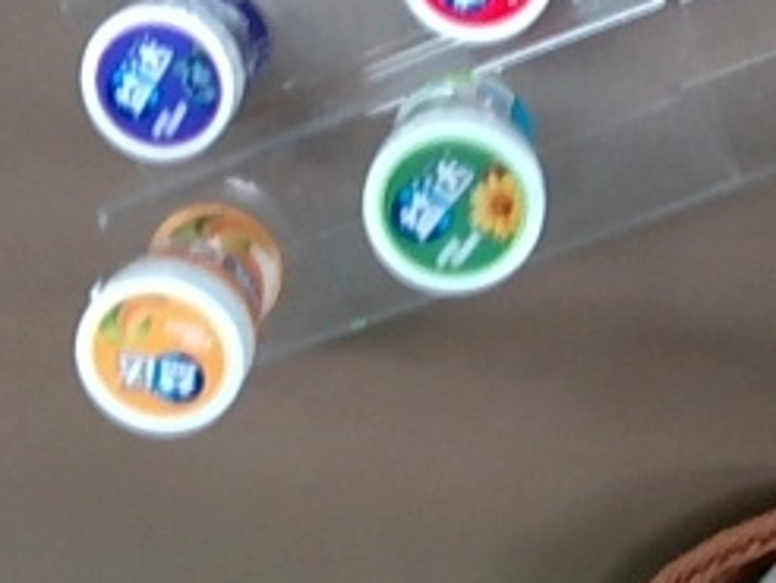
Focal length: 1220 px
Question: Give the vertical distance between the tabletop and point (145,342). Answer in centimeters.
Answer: 23.3 cm

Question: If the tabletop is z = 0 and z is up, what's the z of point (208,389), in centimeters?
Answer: 23.2 cm

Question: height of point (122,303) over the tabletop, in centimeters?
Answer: 23.2 cm

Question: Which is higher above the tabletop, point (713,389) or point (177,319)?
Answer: Point (177,319)

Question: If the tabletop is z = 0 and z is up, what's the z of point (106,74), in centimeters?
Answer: 17.0 cm

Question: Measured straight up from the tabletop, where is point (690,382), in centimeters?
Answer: 0.0 cm

